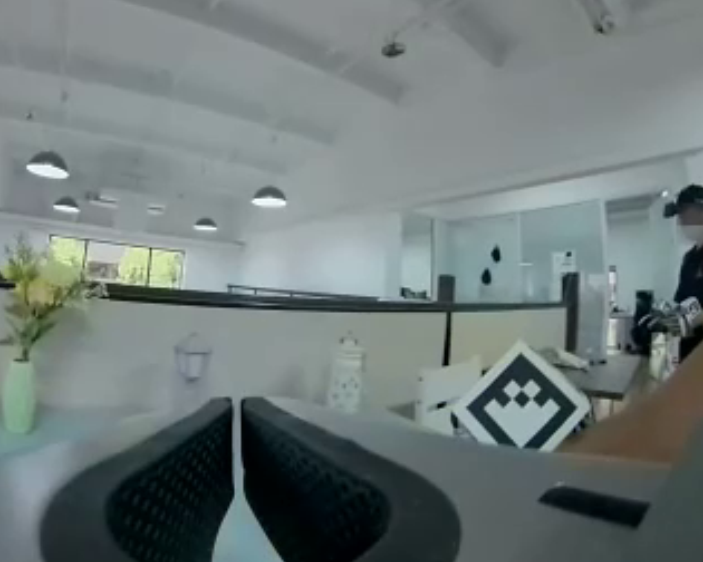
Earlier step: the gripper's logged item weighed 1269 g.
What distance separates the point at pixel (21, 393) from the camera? 35 centimetres
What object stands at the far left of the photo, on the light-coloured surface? It is a pale green vase holding a floral arrangement.
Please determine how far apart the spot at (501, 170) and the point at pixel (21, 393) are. 414 centimetres
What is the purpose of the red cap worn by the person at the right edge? The cap is dark, not red.
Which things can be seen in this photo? In view are a vase of flowers, white lanterns, a black-and-white patterned marker, hanging lamps, a partition, a window, a person in a cap and the gripper's dark fingers.
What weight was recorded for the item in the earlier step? The recorded weight was 1269 g.
